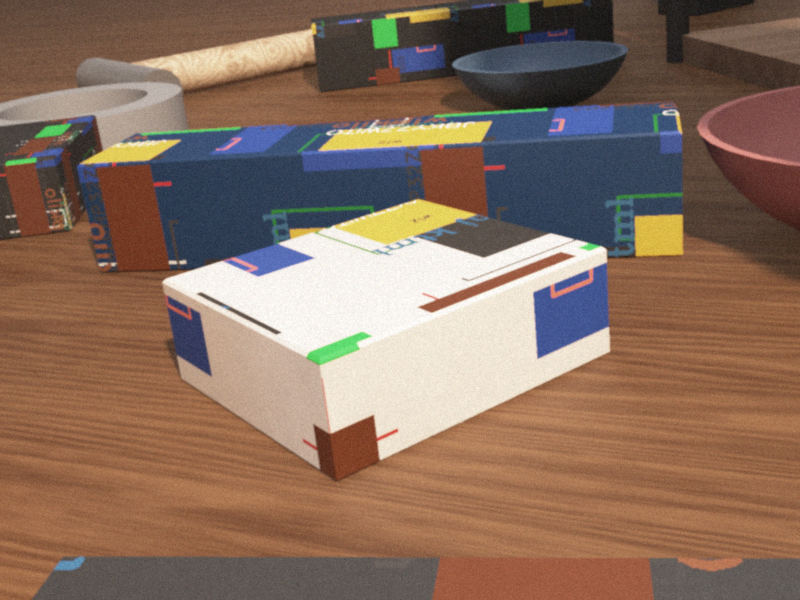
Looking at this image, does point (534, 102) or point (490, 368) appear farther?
point (534, 102)

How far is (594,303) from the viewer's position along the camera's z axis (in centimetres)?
24.3

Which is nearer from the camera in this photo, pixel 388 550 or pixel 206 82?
pixel 388 550

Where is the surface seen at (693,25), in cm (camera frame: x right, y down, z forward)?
(20.5, -19.2, 72.8)

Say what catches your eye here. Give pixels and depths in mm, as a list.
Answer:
- bowl (541, 82): 489 mm

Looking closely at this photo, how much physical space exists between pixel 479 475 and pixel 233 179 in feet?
0.514

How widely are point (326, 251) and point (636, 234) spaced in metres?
0.101

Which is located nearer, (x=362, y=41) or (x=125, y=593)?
(x=125, y=593)

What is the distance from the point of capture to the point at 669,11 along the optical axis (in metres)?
0.592

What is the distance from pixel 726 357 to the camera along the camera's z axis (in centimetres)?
24.3

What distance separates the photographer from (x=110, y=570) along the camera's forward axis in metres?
0.130

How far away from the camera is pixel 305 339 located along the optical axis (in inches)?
8.21

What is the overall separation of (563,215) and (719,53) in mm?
293

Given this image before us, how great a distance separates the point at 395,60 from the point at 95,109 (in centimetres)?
17.8

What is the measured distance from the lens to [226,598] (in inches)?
4.83

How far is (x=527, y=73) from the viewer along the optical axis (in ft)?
1.597

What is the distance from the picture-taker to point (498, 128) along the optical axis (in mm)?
321

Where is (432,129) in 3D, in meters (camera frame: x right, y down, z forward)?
(0.010, -0.054, 0.330)
